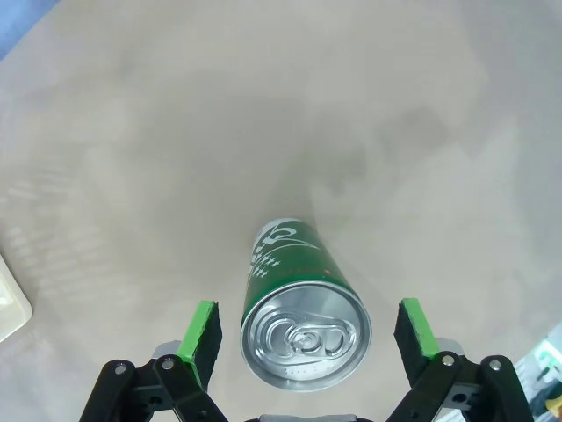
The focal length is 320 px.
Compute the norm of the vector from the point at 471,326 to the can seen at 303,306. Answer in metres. ~0.256 metres
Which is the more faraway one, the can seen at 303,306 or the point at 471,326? the point at 471,326
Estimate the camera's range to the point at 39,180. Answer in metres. ~0.225 metres
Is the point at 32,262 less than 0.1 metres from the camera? nope
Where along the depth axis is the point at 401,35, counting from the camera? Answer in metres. ~0.219 metres
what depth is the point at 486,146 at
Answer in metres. ~0.238 metres
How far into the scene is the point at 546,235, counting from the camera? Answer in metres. ~0.258 metres
